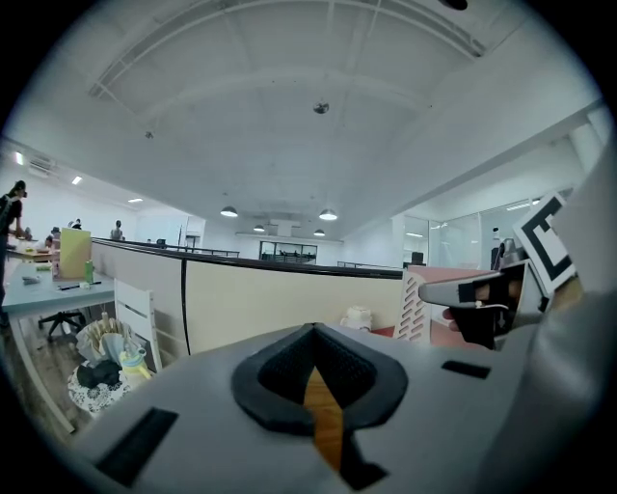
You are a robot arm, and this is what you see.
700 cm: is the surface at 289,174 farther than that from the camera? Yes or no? No
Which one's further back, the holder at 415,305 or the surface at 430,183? The surface at 430,183 is farther.
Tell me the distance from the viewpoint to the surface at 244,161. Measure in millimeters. I'd estimate 3345 mm.
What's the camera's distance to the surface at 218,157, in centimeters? Roughly 310.0 cm from the viewpoint.
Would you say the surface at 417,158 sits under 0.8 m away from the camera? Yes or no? No
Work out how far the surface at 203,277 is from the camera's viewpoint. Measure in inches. 21.4 in from the camera.
